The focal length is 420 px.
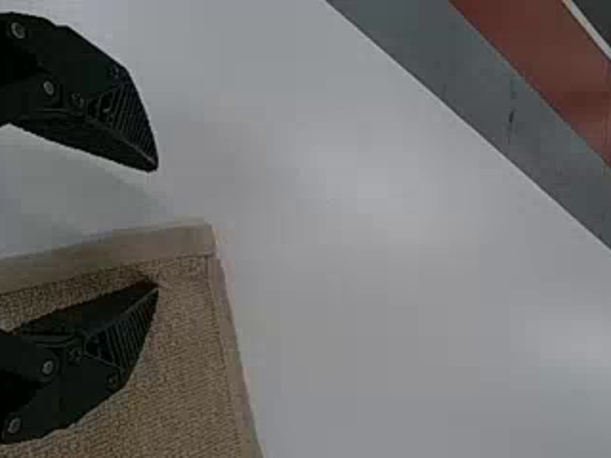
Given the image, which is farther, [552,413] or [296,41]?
[552,413]

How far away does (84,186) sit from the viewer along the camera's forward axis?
0.197 meters

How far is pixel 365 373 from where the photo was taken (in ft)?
0.859

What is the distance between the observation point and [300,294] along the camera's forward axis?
248mm

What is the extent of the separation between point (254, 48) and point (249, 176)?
3.36 inches

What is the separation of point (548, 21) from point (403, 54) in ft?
4.396

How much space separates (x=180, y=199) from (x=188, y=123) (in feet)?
0.146

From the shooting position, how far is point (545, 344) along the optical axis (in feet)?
1.194

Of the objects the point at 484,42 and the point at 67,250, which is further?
the point at 484,42

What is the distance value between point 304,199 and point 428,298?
120 millimetres

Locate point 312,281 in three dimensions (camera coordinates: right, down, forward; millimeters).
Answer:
(4, 32, 253)

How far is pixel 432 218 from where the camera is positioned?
0.317 meters

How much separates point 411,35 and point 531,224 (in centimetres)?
148.1

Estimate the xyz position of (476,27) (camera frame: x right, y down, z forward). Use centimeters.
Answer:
(79.2, -93.5, 190.2)

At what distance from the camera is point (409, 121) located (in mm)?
321

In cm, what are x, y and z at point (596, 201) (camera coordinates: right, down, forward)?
(154.8, -14.7, 218.6)

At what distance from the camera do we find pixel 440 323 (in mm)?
302

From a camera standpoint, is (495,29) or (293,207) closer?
(293,207)

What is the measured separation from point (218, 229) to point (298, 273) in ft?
0.183

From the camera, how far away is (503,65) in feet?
6.400

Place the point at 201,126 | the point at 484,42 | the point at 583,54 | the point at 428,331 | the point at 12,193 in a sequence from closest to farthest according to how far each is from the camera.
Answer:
the point at 12,193, the point at 201,126, the point at 428,331, the point at 484,42, the point at 583,54

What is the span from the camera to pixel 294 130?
0.266 m

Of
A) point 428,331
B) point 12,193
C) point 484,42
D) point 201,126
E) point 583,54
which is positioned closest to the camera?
point 12,193
